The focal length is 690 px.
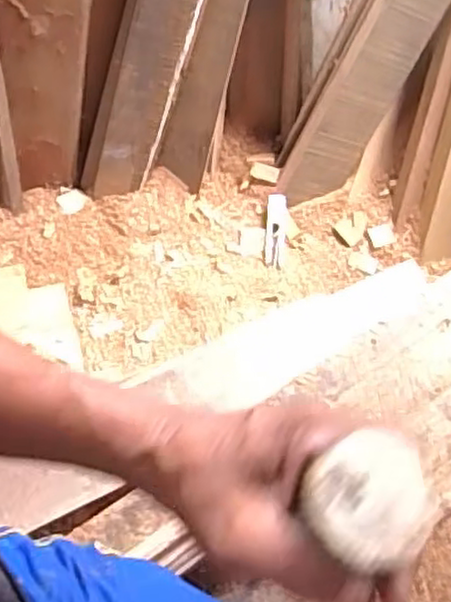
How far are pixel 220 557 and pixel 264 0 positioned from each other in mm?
941

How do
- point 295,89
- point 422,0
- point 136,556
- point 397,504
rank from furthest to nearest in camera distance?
point 295,89 → point 422,0 → point 136,556 → point 397,504

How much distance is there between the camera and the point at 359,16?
1.016 m

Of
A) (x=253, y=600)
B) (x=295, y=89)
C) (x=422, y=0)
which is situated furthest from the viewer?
(x=295, y=89)

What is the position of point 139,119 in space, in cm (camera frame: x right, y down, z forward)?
(-13.0, -27.5, 101.3)

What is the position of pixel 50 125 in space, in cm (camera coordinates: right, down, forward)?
(-25.9, -26.0, 99.1)

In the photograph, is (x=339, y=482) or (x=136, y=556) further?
(x=136, y=556)

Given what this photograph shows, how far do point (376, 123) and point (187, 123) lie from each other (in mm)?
316

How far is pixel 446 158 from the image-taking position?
1.187 meters

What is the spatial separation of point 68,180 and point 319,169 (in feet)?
1.382

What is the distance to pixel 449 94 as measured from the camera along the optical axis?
112.8cm

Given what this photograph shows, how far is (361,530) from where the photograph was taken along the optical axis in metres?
0.283

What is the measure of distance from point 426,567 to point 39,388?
38.96 inches

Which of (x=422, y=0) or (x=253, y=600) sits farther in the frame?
(x=422, y=0)

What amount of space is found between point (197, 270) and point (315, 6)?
44.9 centimetres

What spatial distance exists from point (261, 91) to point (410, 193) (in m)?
0.326

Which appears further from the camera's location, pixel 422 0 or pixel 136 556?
pixel 422 0

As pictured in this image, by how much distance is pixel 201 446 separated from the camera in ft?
1.103

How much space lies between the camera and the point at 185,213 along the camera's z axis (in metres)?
1.140

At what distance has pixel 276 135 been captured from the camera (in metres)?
1.230

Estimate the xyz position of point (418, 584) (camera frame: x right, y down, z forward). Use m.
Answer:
(0.304, 0.437, 1.181)

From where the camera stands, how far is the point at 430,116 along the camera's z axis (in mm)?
1160

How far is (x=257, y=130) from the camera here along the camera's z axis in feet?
4.003
